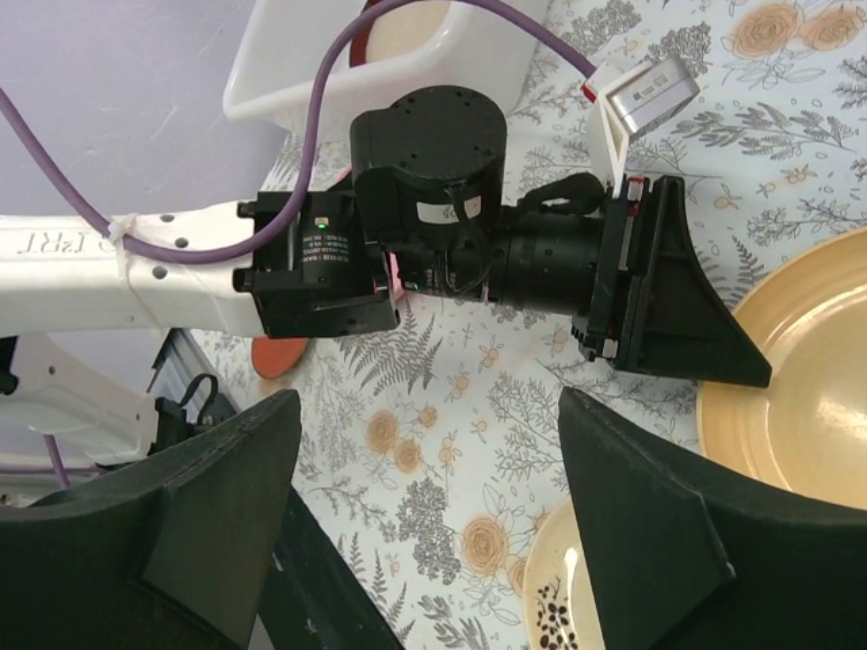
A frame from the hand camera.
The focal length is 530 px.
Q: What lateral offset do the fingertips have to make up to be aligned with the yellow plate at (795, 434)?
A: right 7.7 inches
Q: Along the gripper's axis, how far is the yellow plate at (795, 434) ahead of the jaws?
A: 2.3 inches
